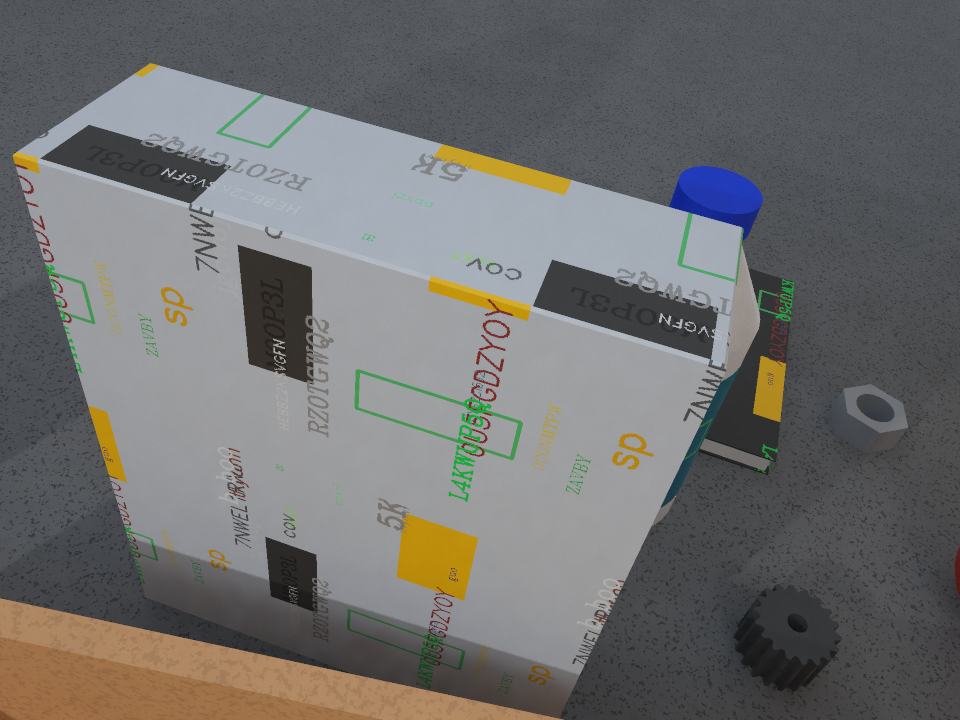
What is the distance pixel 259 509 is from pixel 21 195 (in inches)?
13.91

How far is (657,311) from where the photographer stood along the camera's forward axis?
17.7 cm

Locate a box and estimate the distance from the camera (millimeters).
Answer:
(375, 377), 201 millimeters

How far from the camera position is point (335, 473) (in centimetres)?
23.2

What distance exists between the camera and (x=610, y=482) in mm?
200

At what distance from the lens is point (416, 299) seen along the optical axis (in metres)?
0.180

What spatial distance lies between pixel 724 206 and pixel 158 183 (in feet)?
0.600

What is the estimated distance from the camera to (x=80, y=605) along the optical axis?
0.321 meters

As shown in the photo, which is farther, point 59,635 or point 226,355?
point 59,635

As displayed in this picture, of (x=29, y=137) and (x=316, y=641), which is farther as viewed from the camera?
(x=29, y=137)

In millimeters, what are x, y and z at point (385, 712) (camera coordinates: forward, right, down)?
(233, -27, 100)

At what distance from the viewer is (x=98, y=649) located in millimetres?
235

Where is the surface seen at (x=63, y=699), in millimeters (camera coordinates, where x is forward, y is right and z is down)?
(260, -132, 108)

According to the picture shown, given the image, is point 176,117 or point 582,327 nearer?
point 582,327

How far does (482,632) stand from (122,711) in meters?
0.116

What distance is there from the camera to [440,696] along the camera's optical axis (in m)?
0.238

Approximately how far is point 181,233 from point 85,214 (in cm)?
2.6

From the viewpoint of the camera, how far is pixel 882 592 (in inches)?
14.74
